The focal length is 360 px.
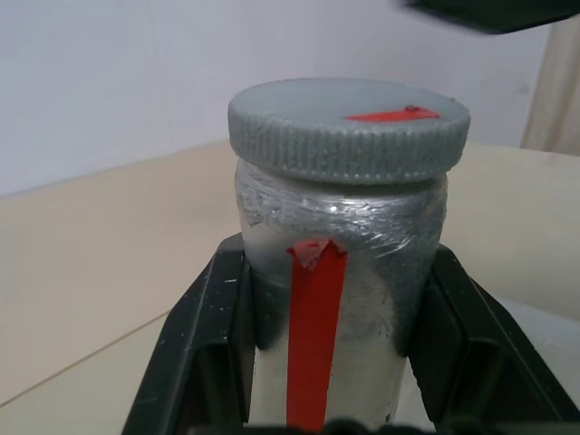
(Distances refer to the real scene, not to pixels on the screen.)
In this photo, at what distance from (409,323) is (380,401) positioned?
0.024 m

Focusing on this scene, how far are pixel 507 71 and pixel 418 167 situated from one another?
0.924 m

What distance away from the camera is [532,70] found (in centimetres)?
77.4

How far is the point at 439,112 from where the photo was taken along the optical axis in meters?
0.062

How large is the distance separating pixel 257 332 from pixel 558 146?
3.387 feet

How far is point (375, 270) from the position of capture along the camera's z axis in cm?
6.2

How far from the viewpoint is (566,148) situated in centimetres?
84.8

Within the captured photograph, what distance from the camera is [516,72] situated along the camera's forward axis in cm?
78.3

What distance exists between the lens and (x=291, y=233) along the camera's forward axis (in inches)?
2.42

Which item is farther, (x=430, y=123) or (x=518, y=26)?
(x=518, y=26)

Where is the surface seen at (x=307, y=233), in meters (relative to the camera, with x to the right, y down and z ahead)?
(0.003, 0.002, 0.060)

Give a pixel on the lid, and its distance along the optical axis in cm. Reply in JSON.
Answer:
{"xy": [349, 127], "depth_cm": 5.4}

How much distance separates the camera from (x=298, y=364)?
72 millimetres

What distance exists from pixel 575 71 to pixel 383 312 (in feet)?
3.323

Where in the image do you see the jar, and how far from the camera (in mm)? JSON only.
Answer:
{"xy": [335, 273], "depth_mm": 62}

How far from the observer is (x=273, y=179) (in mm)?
61

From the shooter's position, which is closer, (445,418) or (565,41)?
(445,418)

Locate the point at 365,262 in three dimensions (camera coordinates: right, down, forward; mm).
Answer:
(13, 7, 61)

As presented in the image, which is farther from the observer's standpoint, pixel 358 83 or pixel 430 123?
pixel 358 83
